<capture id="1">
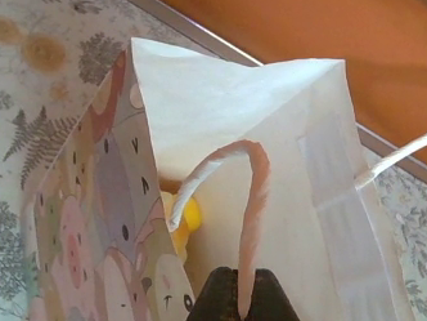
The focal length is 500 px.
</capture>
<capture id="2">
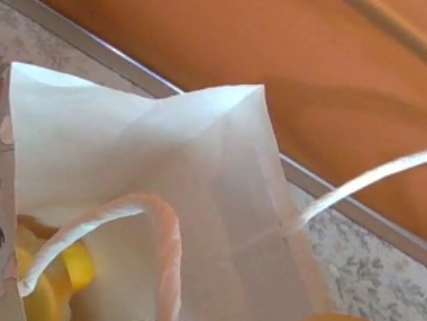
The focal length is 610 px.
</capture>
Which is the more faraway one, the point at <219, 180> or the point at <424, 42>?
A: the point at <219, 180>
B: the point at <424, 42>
B
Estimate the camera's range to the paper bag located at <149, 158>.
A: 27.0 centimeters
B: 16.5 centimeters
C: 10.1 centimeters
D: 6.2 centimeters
A
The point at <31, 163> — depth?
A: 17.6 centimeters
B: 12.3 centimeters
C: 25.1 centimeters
C
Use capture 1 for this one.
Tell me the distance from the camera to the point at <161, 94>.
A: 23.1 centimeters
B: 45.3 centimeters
A
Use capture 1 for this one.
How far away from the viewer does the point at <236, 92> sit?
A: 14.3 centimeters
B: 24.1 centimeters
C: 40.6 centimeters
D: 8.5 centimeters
B
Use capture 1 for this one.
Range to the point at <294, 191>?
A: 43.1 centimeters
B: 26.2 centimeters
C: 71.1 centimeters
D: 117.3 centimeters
B
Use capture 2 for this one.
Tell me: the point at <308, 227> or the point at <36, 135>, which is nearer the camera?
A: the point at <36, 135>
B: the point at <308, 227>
A
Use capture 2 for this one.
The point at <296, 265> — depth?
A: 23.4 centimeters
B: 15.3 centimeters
A
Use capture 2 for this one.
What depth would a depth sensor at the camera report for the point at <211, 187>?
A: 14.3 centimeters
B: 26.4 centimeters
B
